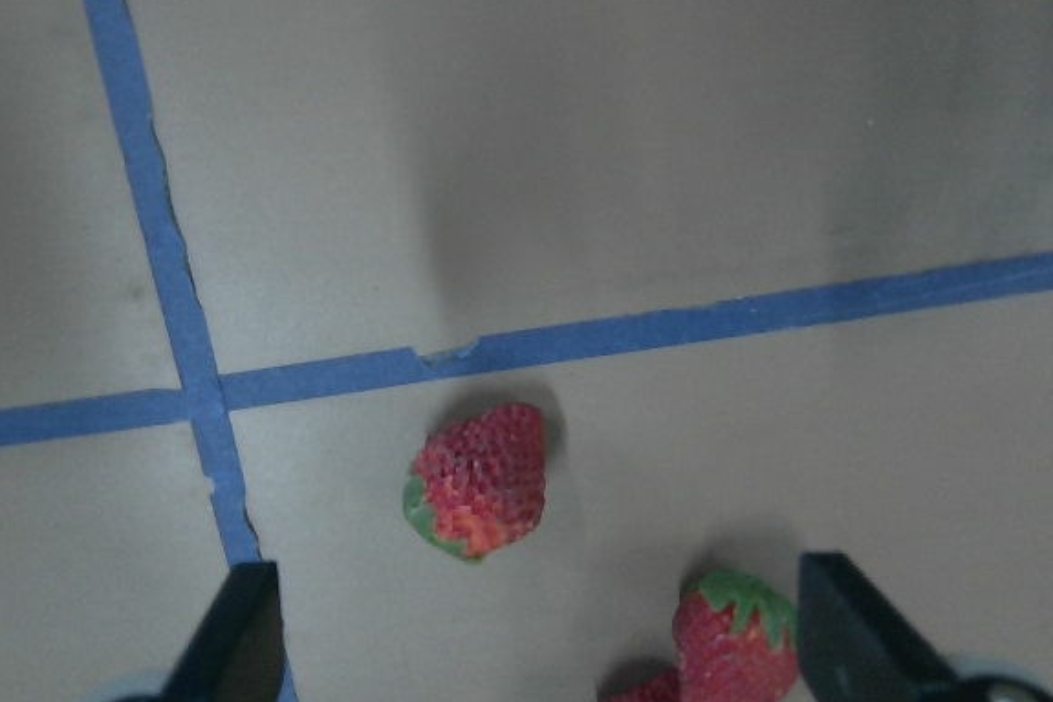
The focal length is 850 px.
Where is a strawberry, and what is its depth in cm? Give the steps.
Position in the image: (473, 497)
Edge pixels: (411, 521), (544, 451)
Size in the image = √((544 − 411)² + (521 − 451)²) = 150 px
Real size ≈ 3.5 cm
Distance = focal length × real size / size in the image = 850 × 3.5 / 150 = 19.8 cm
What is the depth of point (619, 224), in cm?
20.1
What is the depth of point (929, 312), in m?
0.207
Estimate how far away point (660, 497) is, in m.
0.221
